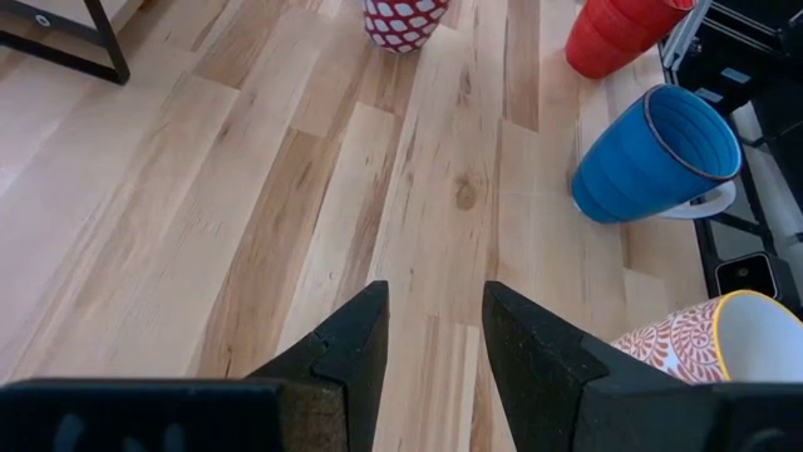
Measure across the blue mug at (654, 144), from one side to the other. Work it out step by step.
Actual size ~ 9.8 cm
Edge pixels: (652, 88), (658, 214)
Apparent size = sqrt((658 - 652)**2 + (214 - 88)**2) = 126 px
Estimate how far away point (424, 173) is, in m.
0.337
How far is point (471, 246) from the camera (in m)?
0.321
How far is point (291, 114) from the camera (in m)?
0.323
